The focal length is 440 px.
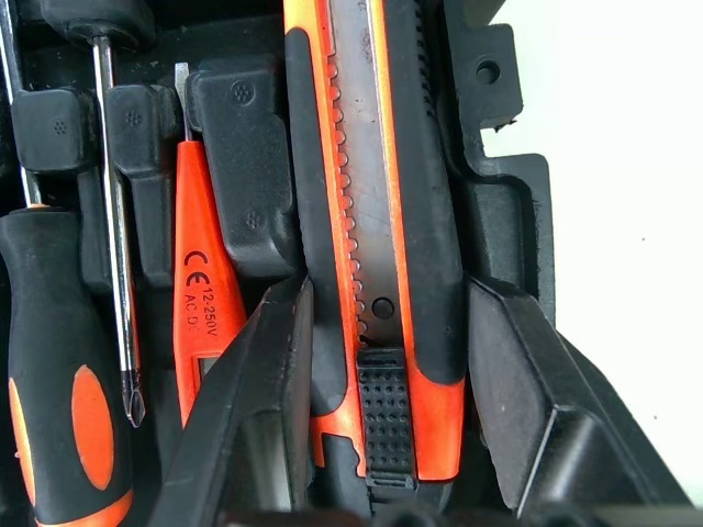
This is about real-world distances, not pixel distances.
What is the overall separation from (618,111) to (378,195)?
63 millimetres

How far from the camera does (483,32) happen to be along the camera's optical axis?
0.088 meters

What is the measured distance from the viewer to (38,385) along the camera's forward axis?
0.094 meters

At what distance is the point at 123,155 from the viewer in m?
0.095

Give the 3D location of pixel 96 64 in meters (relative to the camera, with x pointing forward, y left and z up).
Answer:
(0.100, 0.060, 0.047)

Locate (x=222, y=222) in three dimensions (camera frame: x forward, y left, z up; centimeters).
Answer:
(9.5, 2.8, 0.9)

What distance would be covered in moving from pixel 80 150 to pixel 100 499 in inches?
3.06

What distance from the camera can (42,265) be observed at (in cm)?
9.7

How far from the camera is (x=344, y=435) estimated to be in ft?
0.326

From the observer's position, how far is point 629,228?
10.5cm

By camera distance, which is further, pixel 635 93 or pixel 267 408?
pixel 635 93

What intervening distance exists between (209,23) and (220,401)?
9.3cm

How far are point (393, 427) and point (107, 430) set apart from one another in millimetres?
65

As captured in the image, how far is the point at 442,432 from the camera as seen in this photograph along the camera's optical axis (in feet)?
0.309

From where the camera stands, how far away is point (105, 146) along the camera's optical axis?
98 millimetres

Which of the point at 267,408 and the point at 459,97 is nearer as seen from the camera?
the point at 267,408

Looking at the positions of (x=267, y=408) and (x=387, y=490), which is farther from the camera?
(x=387, y=490)

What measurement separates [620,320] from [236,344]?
0.295 feet

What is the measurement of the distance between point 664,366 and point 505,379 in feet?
0.179

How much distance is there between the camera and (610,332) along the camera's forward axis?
10.5cm

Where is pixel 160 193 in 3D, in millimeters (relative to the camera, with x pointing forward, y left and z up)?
(98, 43, 16)
